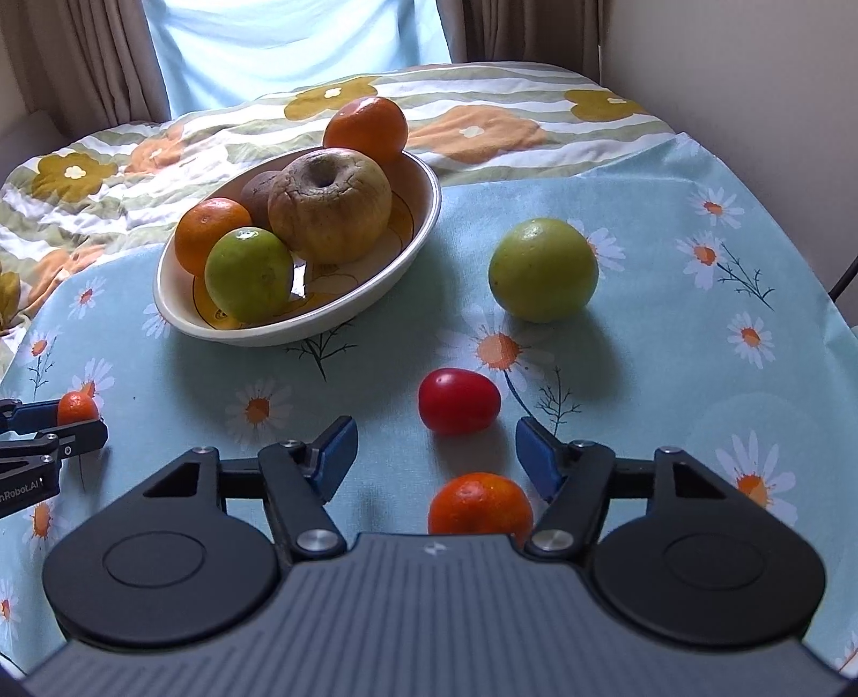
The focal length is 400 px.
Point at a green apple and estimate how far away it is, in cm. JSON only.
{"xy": [543, 269], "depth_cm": 18.3}
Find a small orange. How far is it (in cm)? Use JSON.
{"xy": [209, 219], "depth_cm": 22.3}
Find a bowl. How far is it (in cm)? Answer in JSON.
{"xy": [323, 311], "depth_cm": 18.2}
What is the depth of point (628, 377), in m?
0.186
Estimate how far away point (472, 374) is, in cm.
17.1
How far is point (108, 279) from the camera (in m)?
0.286
